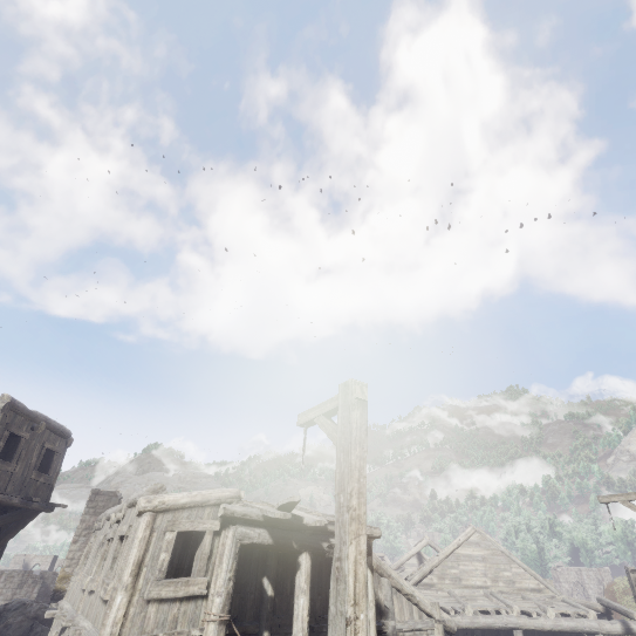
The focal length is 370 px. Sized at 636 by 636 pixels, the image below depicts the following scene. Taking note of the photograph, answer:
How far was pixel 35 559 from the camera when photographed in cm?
7565

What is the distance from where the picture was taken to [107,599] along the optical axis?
840 centimetres

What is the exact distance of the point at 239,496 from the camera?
1026 cm

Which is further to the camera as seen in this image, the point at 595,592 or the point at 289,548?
the point at 595,592

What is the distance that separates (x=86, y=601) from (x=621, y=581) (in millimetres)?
36850

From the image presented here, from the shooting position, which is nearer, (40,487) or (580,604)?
(40,487)

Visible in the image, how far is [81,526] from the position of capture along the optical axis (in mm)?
25312

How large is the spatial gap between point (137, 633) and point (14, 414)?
401 inches

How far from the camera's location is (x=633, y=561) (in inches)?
2366

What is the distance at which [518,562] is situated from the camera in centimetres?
2019

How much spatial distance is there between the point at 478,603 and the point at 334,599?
767 inches

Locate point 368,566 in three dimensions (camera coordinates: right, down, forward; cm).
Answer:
(158, 762, 1115)

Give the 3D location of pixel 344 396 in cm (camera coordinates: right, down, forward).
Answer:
(39, 111, 506)

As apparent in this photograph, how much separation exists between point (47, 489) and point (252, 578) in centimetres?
1056

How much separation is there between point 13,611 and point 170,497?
17812 mm

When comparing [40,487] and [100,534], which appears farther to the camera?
[40,487]

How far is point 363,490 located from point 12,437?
16.0m

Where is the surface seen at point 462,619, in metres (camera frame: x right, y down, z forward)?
(6.80, 14.17, 16.83)

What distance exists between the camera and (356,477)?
442 cm

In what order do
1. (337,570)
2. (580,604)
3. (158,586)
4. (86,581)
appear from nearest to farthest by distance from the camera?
(337,570), (158,586), (86,581), (580,604)

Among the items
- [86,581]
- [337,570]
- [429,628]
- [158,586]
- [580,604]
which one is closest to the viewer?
[337,570]

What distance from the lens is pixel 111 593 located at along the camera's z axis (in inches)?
330

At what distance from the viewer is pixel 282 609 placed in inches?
448
